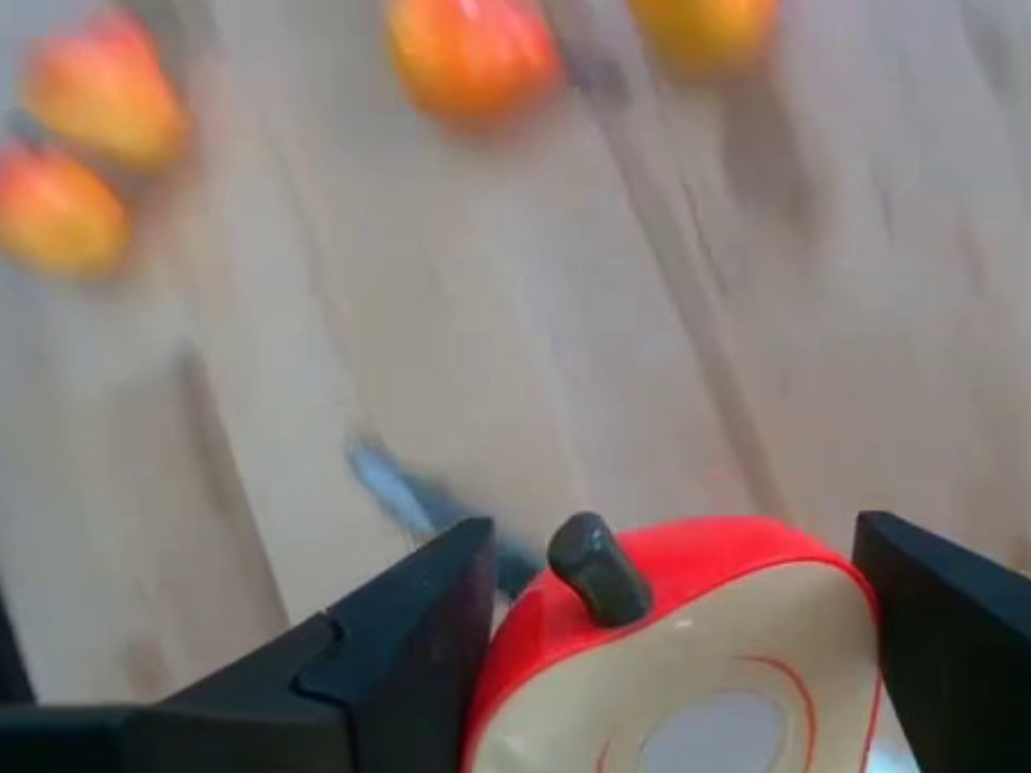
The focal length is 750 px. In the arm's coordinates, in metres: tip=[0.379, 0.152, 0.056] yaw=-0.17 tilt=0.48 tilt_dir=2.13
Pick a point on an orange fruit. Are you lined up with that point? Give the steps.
Orange fruit: at (475, 56)
Spot straight below the gripper: (686, 540)
Error right in the image: about -0.053 m
Error up in the image: about 0.093 m
Image right, in the arm's axes = (cos(yaw), sin(yaw)) = (cos(-0.17), sin(-0.17)) = (0.986, -0.169)
Image up, in the arm's axes = (-sin(yaw), cos(yaw)) = (0.169, 0.986)
Move = error right * image right + error up * image up = -0.053 * (0.986, -0.169) + 0.093 * (0.169, 0.986) = (-0.037, 0.101) m
New position = tip + move = (0.379, 0.152) + (-0.037, 0.101) = (0.342, 0.253) m
Length of the move = sqrt((-0.037)^2 + 0.101^2) = 0.108 m
Lined up (within 0.02 m)? 0.108 >= 0.02, so no
